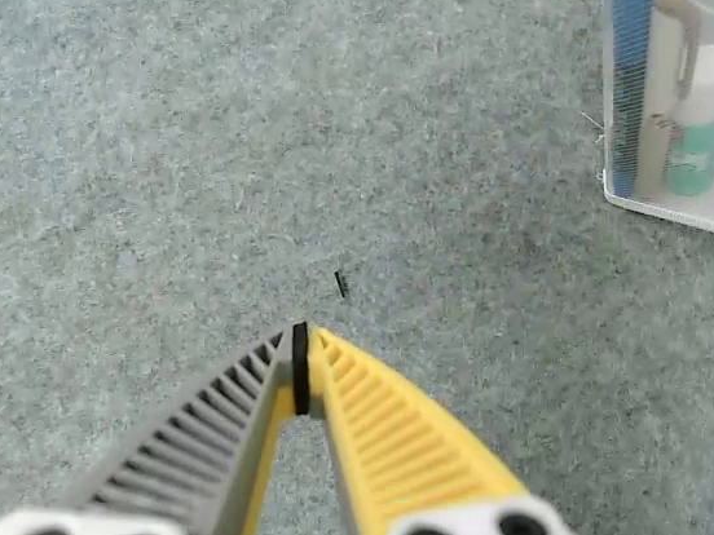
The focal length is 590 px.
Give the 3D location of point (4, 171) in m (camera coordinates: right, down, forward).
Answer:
(-0.179, -0.049, 0.291)

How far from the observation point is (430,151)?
290mm

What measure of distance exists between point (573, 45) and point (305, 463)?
0.791 feet

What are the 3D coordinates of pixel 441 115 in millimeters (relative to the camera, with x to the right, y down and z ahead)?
(42, -76, 294)

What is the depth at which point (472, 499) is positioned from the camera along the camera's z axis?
0.084m

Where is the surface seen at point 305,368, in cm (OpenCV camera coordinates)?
(-1.0, 2.1, 12.0)

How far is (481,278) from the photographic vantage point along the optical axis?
278 millimetres

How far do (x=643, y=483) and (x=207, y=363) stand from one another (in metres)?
0.197

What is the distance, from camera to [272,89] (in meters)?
0.297

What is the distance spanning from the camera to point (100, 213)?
0.286 m

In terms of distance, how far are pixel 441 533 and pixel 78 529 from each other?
0.144ft

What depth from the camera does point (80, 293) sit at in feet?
0.913

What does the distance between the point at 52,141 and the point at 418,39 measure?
19.5 centimetres

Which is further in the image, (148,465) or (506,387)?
(506,387)

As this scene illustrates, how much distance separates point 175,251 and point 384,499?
22.1 centimetres

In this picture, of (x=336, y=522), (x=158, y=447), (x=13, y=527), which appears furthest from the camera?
(x=336, y=522)

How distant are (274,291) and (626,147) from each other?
163mm

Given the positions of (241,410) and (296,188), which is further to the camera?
(296,188)

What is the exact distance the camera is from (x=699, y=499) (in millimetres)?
258

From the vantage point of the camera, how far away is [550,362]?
0.270m

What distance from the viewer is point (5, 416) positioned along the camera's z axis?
26.8 centimetres

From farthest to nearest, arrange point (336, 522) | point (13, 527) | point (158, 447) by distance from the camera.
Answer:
point (336, 522) > point (158, 447) > point (13, 527)
